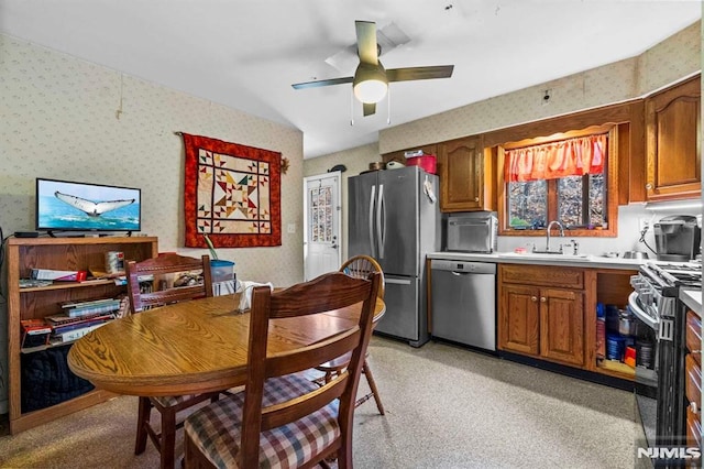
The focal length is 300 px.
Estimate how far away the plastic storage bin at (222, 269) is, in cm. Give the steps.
Endpoints: (210, 271), (234, 271)
Real span ≈ 21.9 cm
Span in the image = 234 - 210 = 24 px
Distance = focal length · real span / span in the image = 300 · 21.9 / 24 = 273.8 cm
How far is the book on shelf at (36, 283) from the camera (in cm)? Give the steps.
Endpoints: (19, 283), (53, 283)
Real span ≈ 21.1 cm
Span in the image = 53 - 19 = 34 px
Distance = focal length · real span / span in the image = 300 · 21.1 / 34 = 186.2 cm
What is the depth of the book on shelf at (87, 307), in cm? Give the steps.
Endpoints: (63, 311), (120, 304)
Real span ≈ 39.2 cm
Span in the image = √((120 - 63)² + (311 - 304)²) = 57 px
Distance = focal length · real span / span in the image = 300 · 39.2 / 57 = 206.3 cm
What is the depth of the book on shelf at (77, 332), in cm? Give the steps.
Endpoints: (55, 338), (107, 323)
Real span ≈ 34.8 cm
Span in the image = √((107 - 55)² + (338 - 323)²) = 54 px
Distance = focal length · real span / span in the image = 300 · 34.8 / 54 = 193.3 cm
